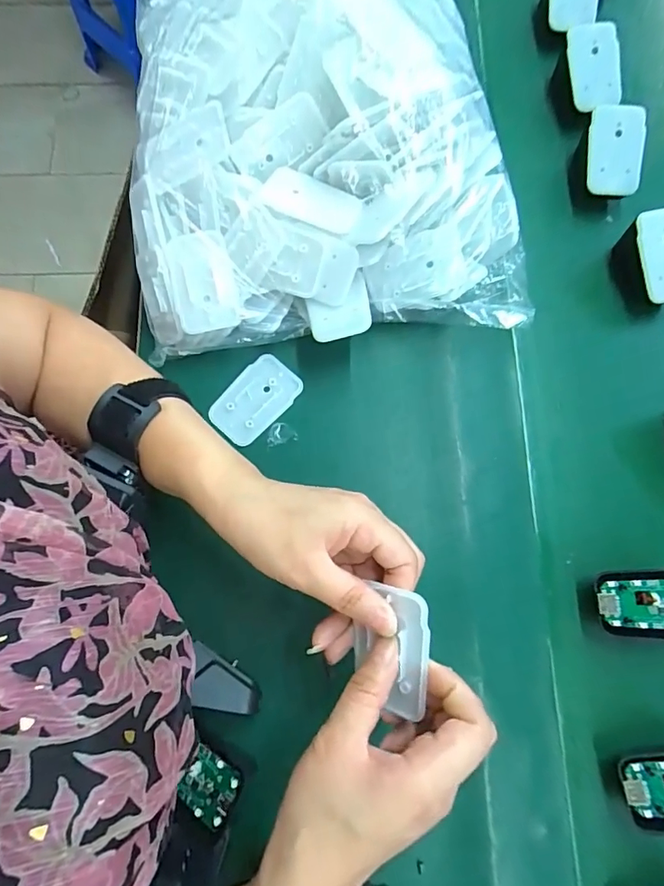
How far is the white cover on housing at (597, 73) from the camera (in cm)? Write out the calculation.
Edge pixels: (579, 25), (592, 111)
True span: about 7.1 cm
Apparent span = sqrt((592 - 579)^2 + (111 - 25)^2) = 87 px
Focal length: about 480 px
Depth = focal length * true span / apparent span = 480 * 7.1 / 87 = 39.2 cm
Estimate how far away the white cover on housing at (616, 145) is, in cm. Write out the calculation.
Edge pixels: (619, 104), (614, 197)
True span: about 7.3 cm
Apparent span = sqrt((619 - 614)^2 + (197 - 104)^2) = 93 px
Depth = focal length * true span / apparent span = 480 * 7.3 / 93 = 37.7 cm
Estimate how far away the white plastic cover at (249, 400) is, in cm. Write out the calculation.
Edge pixels: (287, 367), (223, 434)
True span: about 7.1 cm
Apparent span = sqrt((287 - 223)^2 + (434 - 367)^2) = 93 px
Depth = focal length * true span / apparent span = 480 * 7.1 / 93 = 36.6 cm
